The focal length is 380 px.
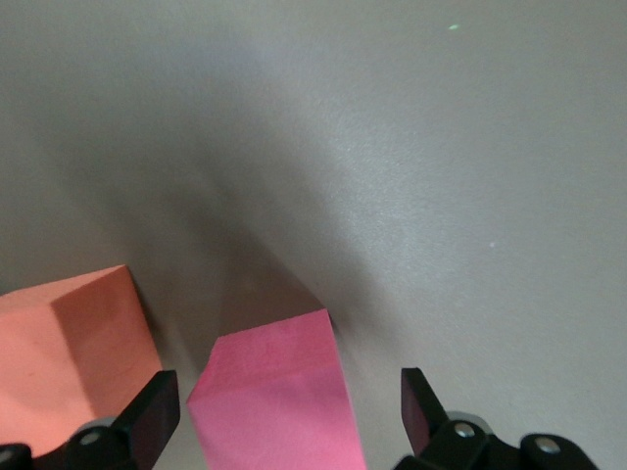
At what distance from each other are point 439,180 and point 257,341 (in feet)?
0.376

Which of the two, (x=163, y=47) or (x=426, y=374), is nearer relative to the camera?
(x=163, y=47)

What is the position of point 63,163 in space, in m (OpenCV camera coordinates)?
(-0.118, -0.034, 0.176)

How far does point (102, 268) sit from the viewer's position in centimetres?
18.4

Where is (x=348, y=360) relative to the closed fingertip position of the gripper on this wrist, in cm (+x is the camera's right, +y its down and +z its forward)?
(2.8, 0.5, 3.2)

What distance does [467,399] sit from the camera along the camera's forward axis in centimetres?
20.2

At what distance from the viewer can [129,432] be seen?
0.369ft

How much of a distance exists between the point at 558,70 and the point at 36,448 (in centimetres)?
26.8

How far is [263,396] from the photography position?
0.448ft

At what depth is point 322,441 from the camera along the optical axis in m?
0.140

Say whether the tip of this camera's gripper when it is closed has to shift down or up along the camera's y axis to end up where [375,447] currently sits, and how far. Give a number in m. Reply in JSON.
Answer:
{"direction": "down", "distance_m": 0.055}

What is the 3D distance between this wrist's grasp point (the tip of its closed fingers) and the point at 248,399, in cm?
3.1

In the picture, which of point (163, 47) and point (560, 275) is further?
point (560, 275)

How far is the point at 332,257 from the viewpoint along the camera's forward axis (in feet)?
0.615

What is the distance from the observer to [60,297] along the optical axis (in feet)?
0.459

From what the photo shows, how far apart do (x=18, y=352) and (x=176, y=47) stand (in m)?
0.138

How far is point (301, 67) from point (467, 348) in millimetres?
163

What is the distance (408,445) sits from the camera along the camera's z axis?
0.205 meters

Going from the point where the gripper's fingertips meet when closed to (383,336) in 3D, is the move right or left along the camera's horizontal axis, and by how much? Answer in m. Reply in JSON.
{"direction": "right", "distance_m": 0.046}

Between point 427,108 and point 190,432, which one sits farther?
point 190,432

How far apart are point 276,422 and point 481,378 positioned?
12.0 cm

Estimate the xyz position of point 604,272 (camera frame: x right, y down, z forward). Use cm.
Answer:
(14.9, 1.9, 19.4)

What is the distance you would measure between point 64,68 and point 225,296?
0.420ft

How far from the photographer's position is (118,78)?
17.1 cm

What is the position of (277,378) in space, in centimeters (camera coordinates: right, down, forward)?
(-1.4, 5.1, 13.6)
